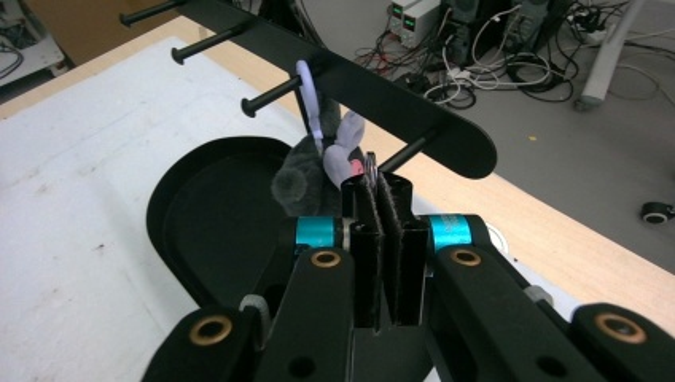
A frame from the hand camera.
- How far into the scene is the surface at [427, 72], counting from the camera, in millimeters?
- The camera is 1471 millimeters from the surface at [427, 72].
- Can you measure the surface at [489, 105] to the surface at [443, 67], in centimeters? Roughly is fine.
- Estimated: 27 centimeters.
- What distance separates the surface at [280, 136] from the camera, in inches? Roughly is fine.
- The camera is 16 inches from the surface at [280, 136].
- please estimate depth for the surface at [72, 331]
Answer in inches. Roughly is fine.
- That's 11 inches.
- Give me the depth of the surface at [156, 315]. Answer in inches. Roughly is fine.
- The surface at [156, 315] sits about 11 inches away.
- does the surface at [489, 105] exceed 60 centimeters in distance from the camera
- yes
